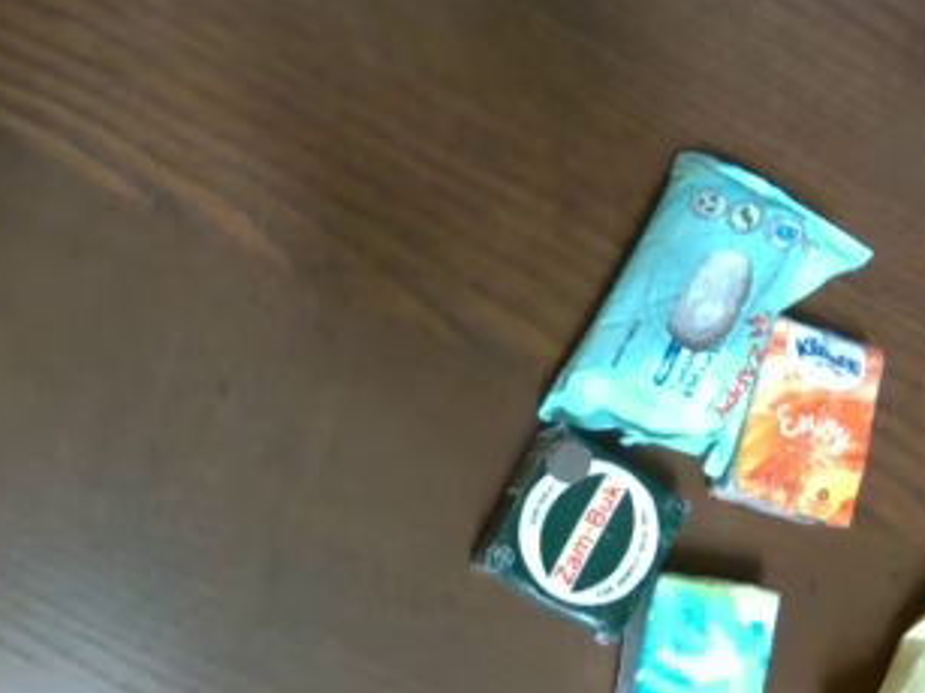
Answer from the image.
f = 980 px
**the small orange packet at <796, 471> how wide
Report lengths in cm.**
approx. 5.0 cm

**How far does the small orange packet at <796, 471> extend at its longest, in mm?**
approx. 72 mm

